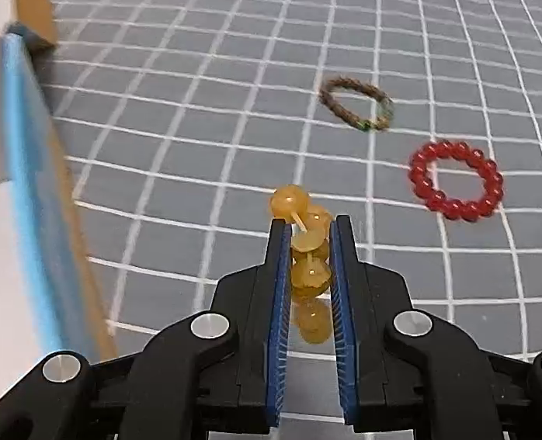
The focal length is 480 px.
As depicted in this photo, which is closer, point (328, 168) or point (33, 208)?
point (33, 208)

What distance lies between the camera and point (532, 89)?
0.397 metres

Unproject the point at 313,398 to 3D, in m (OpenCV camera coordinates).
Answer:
(0.021, 0.098, 0.247)

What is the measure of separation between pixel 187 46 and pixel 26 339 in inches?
11.56

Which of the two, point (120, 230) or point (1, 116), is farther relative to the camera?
point (120, 230)

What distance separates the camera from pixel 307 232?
12.3 cm

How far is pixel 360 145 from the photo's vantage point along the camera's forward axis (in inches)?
13.75

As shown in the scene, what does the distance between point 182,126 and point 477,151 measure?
227 mm

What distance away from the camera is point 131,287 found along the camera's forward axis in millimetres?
280

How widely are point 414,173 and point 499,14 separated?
0.309 m

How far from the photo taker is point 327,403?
0.245 meters

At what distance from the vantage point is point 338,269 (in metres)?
0.100

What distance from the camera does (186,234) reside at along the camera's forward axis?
11.84 inches

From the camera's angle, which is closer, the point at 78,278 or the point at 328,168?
the point at 78,278

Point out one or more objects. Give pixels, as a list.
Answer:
- red bead bracelet (456, 180)
- amber bracelet (308, 265)
- brown bracelet (356, 102)

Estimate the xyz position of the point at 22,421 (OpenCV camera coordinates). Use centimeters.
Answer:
(-3.6, 3.1, 5.9)

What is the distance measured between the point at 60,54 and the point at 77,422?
1.392 feet

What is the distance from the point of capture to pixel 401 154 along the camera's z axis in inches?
13.56
